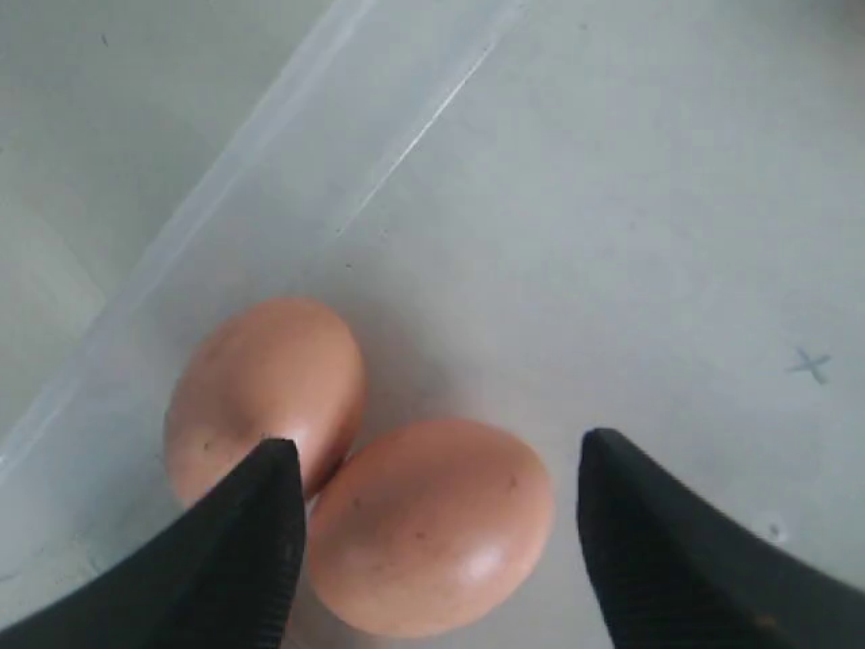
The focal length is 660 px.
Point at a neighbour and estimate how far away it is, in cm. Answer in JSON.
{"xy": [264, 386], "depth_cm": 13.7}
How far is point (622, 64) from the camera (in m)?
0.16
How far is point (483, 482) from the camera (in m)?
0.14
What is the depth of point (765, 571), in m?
0.07
